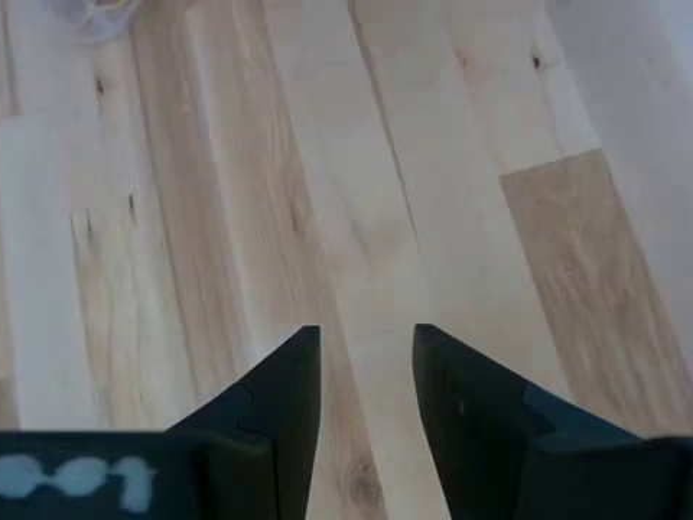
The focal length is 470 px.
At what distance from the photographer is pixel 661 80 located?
8.53 inches

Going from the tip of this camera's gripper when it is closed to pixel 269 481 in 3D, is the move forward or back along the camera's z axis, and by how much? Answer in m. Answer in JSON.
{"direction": "back", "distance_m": 0.057}

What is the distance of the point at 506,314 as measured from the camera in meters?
0.209

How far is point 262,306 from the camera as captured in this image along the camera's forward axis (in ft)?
0.739

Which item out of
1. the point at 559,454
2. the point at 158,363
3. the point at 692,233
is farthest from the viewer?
the point at 158,363

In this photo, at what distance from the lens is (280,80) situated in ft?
0.805

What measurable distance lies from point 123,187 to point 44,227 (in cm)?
5.2

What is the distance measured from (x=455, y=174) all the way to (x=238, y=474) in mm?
200

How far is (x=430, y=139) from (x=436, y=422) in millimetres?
165

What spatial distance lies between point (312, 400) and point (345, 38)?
0.690 feet

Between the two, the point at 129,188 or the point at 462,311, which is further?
the point at 129,188

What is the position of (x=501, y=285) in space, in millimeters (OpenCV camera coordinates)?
(69, 11, 211)

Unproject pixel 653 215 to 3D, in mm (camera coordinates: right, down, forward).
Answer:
(133, -19, 207)

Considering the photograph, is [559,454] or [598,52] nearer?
[559,454]

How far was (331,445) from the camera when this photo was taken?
209mm

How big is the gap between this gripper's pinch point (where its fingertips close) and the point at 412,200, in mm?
127

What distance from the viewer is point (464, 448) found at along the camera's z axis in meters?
0.078

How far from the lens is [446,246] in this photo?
0.218 meters

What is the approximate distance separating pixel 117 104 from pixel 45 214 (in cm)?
7.3

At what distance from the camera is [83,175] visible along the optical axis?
25.3cm

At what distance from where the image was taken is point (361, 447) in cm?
20.7

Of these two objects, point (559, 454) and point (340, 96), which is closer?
point (559, 454)

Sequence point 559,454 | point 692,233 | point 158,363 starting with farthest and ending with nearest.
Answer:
point 158,363, point 692,233, point 559,454

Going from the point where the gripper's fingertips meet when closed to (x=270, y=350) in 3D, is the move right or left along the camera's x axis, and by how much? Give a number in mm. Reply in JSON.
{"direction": "left", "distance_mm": 42}

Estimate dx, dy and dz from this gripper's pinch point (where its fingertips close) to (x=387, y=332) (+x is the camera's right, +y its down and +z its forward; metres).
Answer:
(0.013, 0.013, 0.105)

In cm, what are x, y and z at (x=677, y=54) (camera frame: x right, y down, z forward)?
(15.1, -9.4, 21.8)

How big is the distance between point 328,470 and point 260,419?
162 millimetres
